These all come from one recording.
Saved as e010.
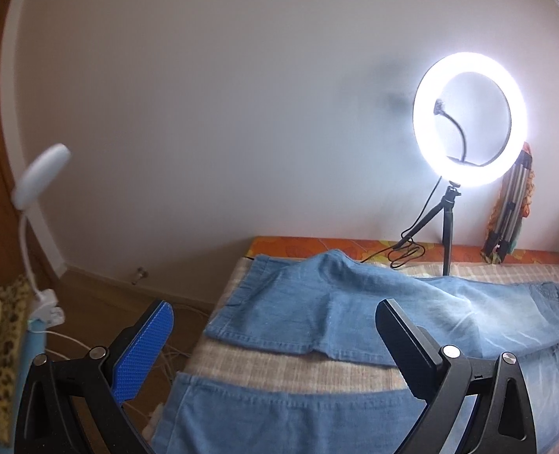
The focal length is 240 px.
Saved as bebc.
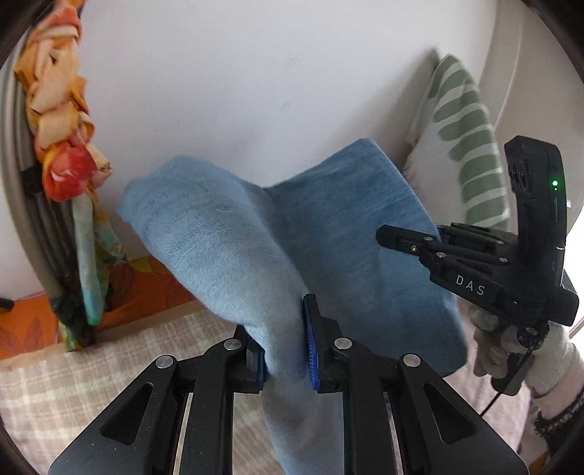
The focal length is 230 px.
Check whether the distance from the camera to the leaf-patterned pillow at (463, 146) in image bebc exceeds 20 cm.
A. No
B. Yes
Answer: B. Yes
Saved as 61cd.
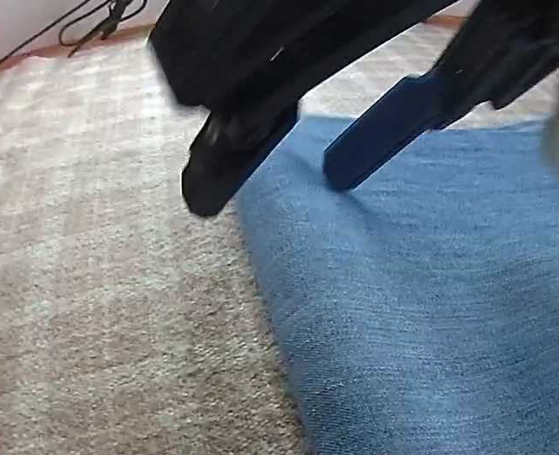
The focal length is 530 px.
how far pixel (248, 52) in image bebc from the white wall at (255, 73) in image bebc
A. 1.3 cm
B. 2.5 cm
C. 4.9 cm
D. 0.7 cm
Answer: B. 2.5 cm
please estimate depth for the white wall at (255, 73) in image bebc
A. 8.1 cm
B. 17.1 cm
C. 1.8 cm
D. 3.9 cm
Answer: B. 17.1 cm
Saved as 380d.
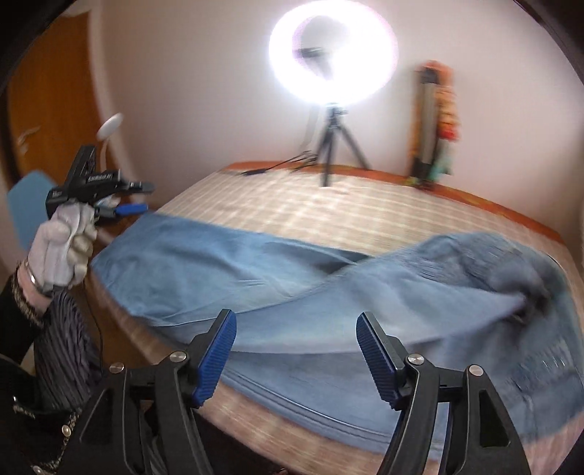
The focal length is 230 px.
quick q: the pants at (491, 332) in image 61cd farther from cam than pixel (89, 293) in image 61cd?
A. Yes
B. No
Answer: B. No
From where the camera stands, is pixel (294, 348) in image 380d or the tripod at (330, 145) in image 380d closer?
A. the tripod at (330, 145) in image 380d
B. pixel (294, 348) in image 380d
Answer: B. pixel (294, 348) in image 380d
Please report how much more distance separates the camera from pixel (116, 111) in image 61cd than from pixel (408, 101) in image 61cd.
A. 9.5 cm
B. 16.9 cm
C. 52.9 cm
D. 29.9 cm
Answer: B. 16.9 cm
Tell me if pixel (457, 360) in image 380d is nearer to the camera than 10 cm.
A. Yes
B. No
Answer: B. No
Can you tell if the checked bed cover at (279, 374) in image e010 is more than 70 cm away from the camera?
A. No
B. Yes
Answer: A. No
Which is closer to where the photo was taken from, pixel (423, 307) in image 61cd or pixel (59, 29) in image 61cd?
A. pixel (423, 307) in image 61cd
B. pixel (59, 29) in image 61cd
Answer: A. pixel (423, 307) in image 61cd
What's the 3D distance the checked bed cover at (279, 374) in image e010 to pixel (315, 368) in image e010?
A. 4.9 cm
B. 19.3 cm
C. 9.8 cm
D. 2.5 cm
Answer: A. 4.9 cm
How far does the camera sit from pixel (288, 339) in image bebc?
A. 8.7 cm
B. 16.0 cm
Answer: A. 8.7 cm
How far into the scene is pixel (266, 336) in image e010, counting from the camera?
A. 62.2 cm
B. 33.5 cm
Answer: B. 33.5 cm
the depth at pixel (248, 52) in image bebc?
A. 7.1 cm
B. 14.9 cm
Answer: B. 14.9 cm
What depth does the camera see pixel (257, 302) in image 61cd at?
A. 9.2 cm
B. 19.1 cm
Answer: B. 19.1 cm
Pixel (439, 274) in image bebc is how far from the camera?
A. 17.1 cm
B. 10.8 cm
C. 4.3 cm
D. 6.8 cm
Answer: B. 10.8 cm
